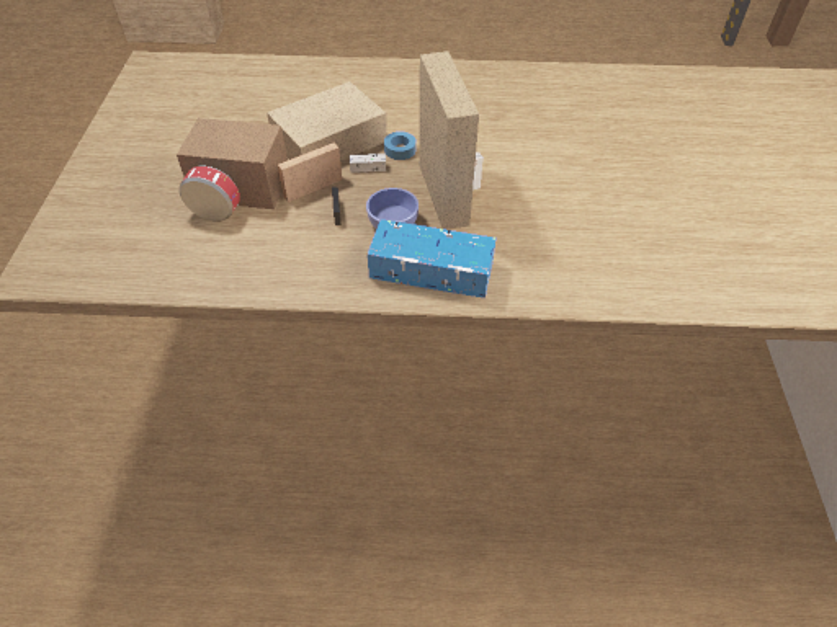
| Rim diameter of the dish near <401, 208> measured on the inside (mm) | 73 millimetres |
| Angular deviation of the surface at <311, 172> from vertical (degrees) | 0 degrees |
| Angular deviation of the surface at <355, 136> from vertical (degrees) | 1 degree |
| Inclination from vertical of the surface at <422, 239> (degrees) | 90 degrees |
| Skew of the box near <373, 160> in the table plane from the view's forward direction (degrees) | 86 degrees |
